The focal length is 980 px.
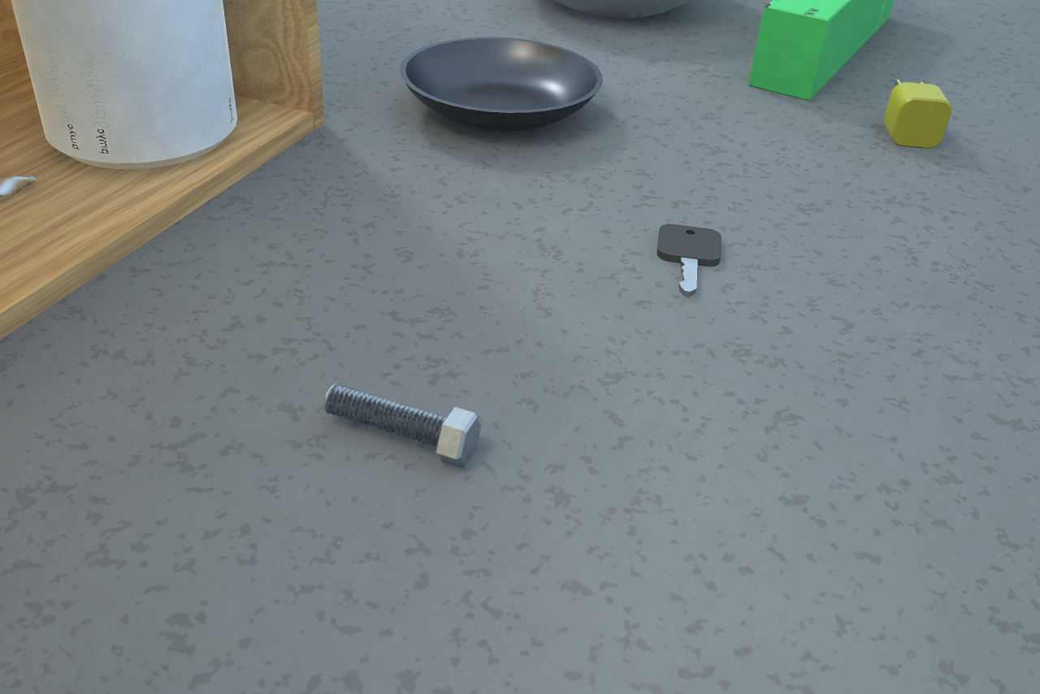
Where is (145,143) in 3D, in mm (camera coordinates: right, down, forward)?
(-160, -87, 417)

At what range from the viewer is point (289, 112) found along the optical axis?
48.6 cm

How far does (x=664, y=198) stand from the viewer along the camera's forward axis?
1.488 feet

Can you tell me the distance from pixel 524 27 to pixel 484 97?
13.2 cm

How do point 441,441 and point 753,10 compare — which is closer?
point 441,441

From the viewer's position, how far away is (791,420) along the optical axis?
0.329 metres

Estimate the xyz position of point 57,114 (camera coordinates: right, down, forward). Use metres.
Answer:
(-0.195, -0.098, 0.413)

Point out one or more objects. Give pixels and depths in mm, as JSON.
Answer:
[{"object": "bowl", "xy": [500, 81], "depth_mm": 546}, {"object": "bolt", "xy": [409, 422], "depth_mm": 301}]

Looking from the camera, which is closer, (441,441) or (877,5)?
(441,441)

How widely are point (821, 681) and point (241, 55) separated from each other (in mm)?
394

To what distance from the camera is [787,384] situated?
0.345 metres

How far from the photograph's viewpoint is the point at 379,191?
17.48 inches

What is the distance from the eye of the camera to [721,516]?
0.291 metres

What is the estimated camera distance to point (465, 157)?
47.7 cm

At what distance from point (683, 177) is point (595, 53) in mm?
168

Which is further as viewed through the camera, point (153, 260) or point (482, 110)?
point (482, 110)

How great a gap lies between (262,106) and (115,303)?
0.167m

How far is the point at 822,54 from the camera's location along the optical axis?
0.549m
